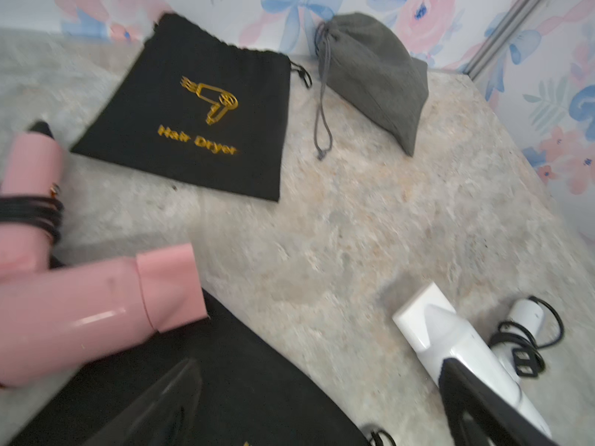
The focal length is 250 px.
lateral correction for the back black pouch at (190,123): Left
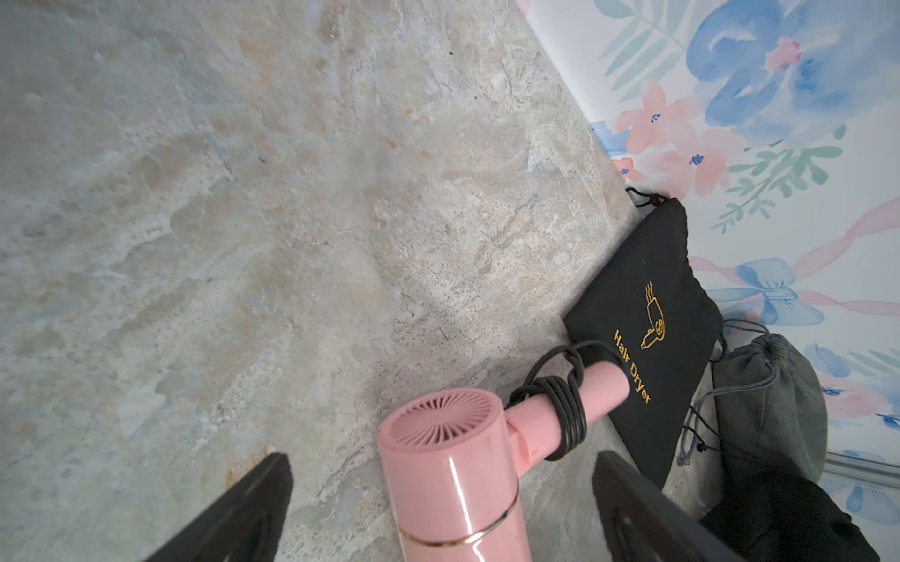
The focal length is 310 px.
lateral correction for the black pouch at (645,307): Right
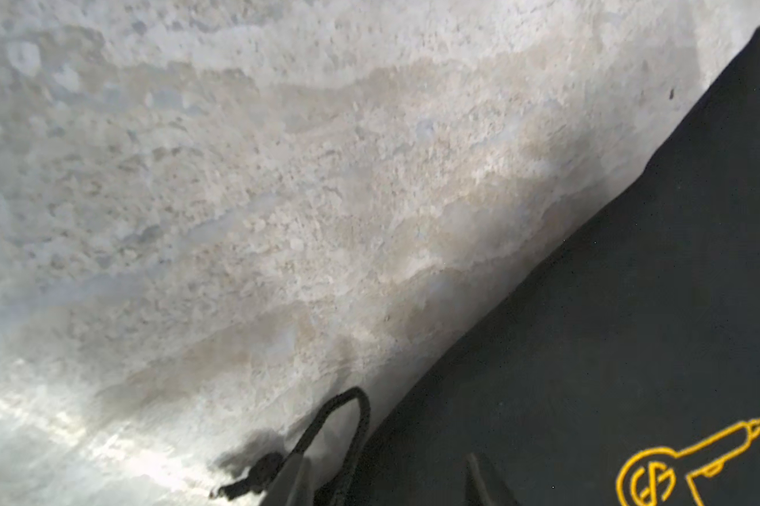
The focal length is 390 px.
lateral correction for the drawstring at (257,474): Left
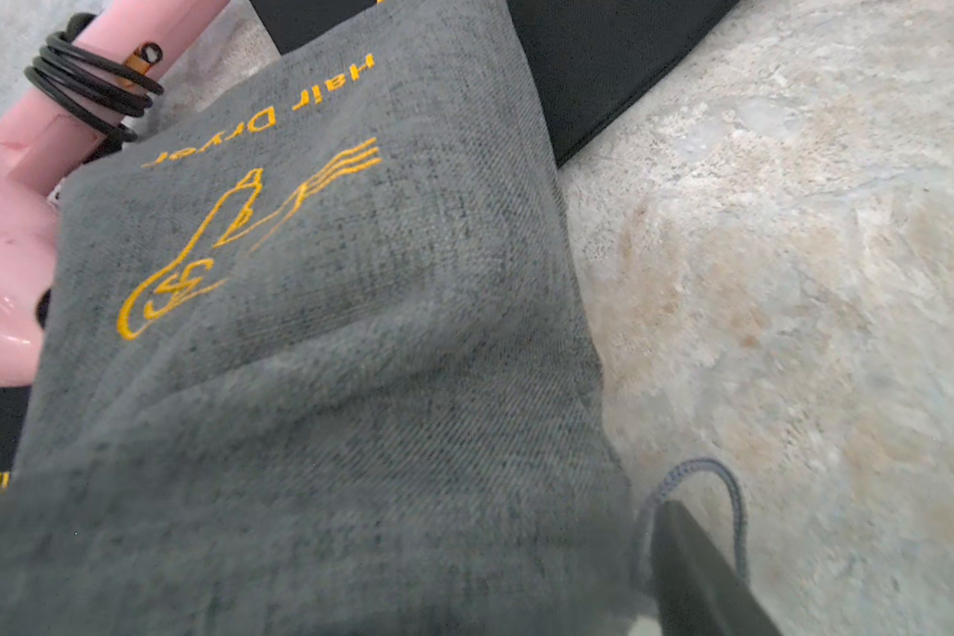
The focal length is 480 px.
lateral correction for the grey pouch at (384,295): Left
